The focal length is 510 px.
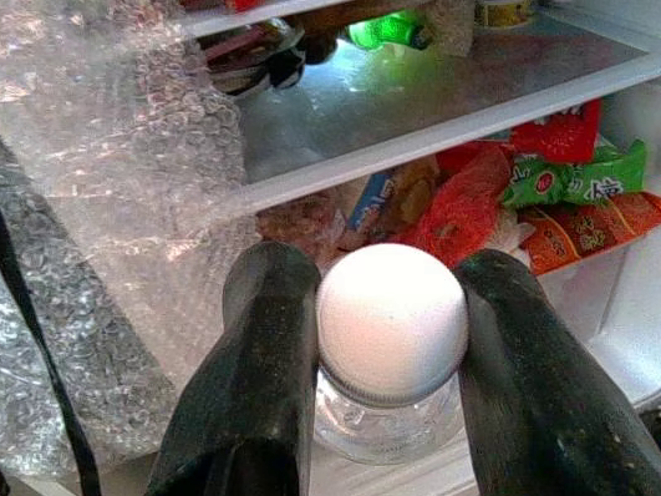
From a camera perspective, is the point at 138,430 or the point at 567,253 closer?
the point at 138,430

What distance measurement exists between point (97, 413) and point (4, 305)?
0.081 meters

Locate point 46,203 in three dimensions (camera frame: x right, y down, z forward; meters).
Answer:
(-0.135, -0.021, 0.246)

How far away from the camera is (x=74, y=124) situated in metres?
0.241

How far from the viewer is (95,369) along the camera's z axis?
0.944 feet

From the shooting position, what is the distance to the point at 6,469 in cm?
32.4

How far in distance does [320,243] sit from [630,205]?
0.389 metres

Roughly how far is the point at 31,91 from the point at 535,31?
0.593 meters

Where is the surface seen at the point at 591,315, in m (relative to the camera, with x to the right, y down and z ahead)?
(0.406, 0.105, 0.773)

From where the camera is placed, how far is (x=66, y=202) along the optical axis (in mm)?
251

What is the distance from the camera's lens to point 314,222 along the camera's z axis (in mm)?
548

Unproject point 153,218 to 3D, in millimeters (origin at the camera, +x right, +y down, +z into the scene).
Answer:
(-95, -16, 277)

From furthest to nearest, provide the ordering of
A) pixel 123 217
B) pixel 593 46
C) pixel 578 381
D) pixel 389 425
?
pixel 593 46 → pixel 123 217 → pixel 389 425 → pixel 578 381

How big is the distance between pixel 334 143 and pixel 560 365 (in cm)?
46.3

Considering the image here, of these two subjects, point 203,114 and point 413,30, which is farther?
point 413,30

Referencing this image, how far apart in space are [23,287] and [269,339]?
235 millimetres

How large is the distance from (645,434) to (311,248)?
501mm

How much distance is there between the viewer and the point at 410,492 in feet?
2.272

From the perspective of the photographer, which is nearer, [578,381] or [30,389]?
[578,381]

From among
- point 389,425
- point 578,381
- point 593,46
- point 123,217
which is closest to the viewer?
point 578,381

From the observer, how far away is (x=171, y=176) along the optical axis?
0.275 metres

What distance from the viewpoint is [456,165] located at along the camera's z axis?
1.944ft

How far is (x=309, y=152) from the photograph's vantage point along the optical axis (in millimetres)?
505
